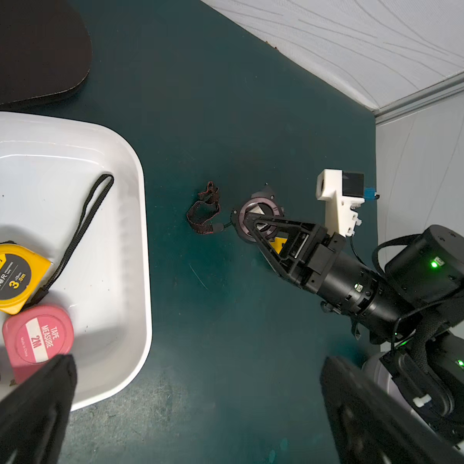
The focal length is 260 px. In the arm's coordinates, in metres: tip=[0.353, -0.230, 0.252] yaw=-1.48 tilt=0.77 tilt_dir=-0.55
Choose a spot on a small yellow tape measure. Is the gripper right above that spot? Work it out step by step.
Small yellow tape measure: pixel (6, 273)
Where the gripper would land: (98, 296)
Gap right in the image ≈ -0.085 m
Gap up in the image ≈ 0.029 m
Image right, in the arm's axes = (cos(yaw), sin(yaw)) = (cos(-1.48), sin(-1.48)) = (0.091, -0.996)
Image up, in the arm's axes = (-sin(yaw), cos(yaw)) = (0.996, 0.091)
Move = gap right × image right + gap up × image up = -0.085 × (0.091, -0.996) + 0.029 × (0.996, 0.091) = (0.021, 0.087) m
Target = tip + move = (0.353, -0.230) + (0.021, 0.087) = (0.374, -0.143) m
Distance to move = √(0.021² + 0.087²) = 0.089 m
Lined up (within 0.02 m)? 0.089 ≥ 0.02, so no
